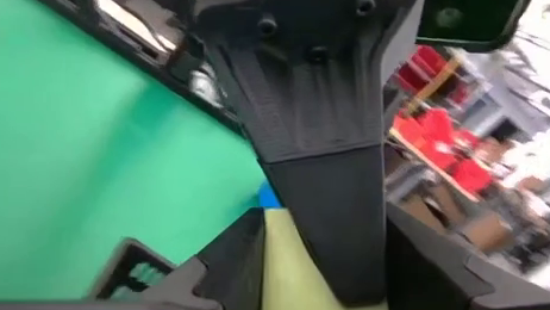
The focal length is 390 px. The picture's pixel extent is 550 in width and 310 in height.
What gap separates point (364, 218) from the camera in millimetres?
87

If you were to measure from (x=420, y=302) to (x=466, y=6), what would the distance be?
12.0 cm

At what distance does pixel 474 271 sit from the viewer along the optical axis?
0.07 metres

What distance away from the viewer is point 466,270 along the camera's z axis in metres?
0.07

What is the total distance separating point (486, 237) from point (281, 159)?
3558 mm

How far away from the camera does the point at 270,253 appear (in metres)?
0.09

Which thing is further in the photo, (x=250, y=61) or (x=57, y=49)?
(x=57, y=49)

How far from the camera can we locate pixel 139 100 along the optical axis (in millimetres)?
480

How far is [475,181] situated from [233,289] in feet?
10.08

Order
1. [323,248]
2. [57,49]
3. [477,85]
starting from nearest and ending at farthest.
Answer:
[323,248]
[57,49]
[477,85]

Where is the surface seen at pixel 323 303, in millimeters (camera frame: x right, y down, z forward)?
(11, 34, 88)

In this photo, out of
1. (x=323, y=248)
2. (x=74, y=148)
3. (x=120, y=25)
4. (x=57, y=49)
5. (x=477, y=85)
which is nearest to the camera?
(x=323, y=248)

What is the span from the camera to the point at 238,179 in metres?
0.51

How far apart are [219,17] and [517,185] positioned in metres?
3.56

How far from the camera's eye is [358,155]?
8.8 cm

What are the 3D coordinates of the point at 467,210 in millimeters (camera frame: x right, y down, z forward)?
(1558, 448, 3093)

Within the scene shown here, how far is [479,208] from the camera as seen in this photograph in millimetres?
3020

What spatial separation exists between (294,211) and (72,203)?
0.906ft

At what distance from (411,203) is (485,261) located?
361.9 cm

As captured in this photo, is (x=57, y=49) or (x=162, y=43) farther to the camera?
(x=162, y=43)

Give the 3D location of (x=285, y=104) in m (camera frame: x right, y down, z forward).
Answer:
(0.002, -0.012, 0.093)

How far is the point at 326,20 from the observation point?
9.2 centimetres
